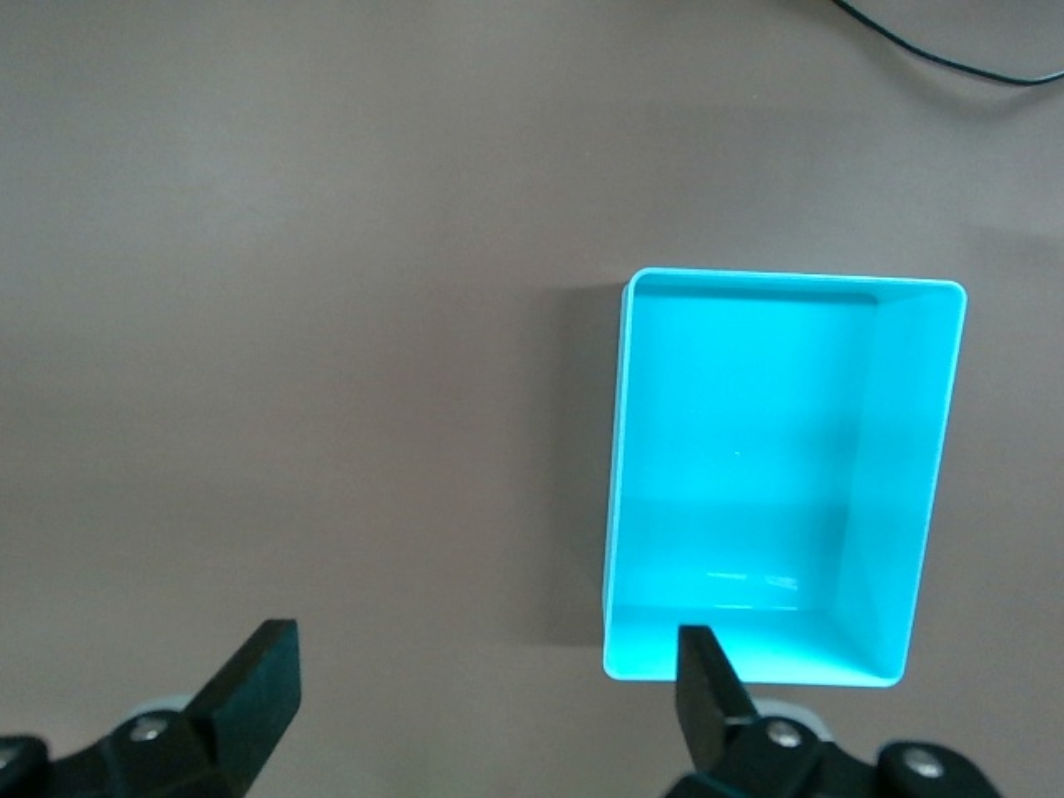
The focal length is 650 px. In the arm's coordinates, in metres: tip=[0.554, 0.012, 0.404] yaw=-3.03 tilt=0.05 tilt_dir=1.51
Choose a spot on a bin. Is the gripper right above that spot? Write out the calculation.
Bin: pixel (615, 501)
Going straight down, the gripper lands at: (523, 392)
Gap right in the image ~ 0.070 m
Gap up in the image ~ -0.068 m
Image right, in the arm's axes = (cos(yaw), sin(yaw)) = (cos(-3.03), sin(-3.03)) = (-0.994, -0.111)
Image up, in the arm's axes = (-sin(yaw), cos(yaw)) = (0.111, -0.994)
Move = gap right * image right + gap up * image up = 0.070 * (-0.994, -0.111) + (-0.068) * (0.111, -0.994) = (-0.077, 0.060) m
Target = tip + move = (0.554, 0.012) + (-0.077, 0.060) = (0.477, 0.072) m
Distance to move = sqrt((-0.077)**2 + 0.060**2) = 0.098 m
Lined up (within 0.02 m)? 0.098 >= 0.02, so no
